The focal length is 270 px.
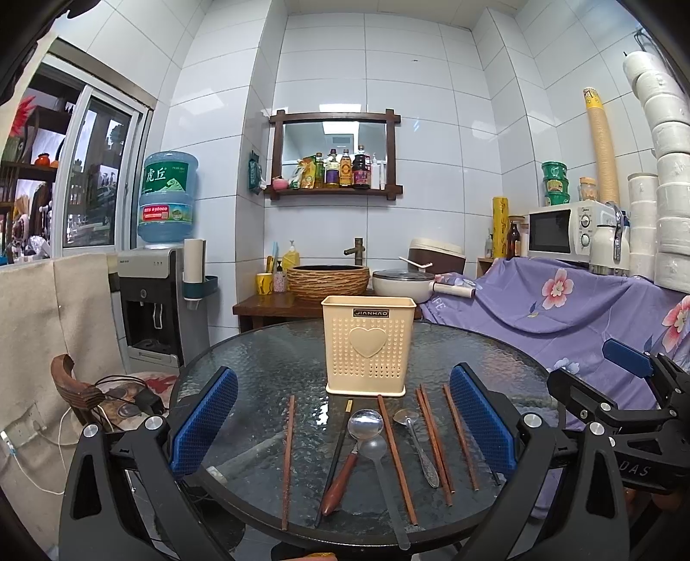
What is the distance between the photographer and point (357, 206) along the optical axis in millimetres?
1455

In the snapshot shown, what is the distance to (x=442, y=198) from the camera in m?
1.44

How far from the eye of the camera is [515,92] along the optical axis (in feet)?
3.31

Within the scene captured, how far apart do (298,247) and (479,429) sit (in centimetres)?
147.3

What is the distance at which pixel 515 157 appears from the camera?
1.20m

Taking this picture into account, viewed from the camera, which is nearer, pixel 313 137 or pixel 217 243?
pixel 217 243

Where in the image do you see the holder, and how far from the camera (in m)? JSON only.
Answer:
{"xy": [368, 345], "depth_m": 0.401}

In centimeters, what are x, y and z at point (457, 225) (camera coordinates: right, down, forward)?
(68.2, -38.8, 146.4)

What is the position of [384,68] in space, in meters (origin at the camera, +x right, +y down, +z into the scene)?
(0.269, -1.479, 1.294)

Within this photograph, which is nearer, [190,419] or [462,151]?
[190,419]

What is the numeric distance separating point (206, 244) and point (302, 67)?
135.0cm

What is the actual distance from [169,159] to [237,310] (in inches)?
28.28

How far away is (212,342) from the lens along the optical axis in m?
1.16

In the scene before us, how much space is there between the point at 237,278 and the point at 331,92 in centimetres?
128.1

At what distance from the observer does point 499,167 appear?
139.2 cm

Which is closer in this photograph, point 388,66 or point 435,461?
point 435,461

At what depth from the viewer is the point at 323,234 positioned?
1478 mm

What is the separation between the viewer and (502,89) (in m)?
1.13
